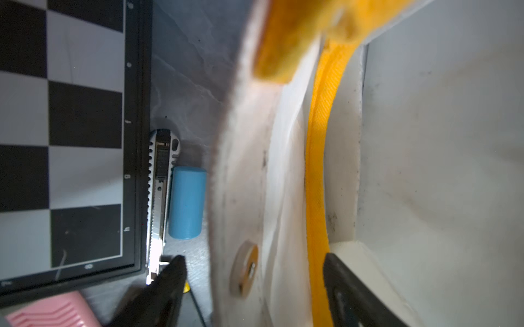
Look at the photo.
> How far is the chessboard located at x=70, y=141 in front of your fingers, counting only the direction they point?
About 4.2 cm along the axis.
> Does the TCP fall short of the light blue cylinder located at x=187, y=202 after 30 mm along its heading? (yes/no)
yes
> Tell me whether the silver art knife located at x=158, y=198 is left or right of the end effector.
From what I can see, left.
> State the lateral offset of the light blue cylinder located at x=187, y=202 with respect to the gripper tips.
That's 6.1 cm left.
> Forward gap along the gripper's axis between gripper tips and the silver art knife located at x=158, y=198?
That'd be 6.6 cm.
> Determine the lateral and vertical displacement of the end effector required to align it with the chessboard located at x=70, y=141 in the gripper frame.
It's 11.4 cm left and 4.7 cm up in the gripper's frame.
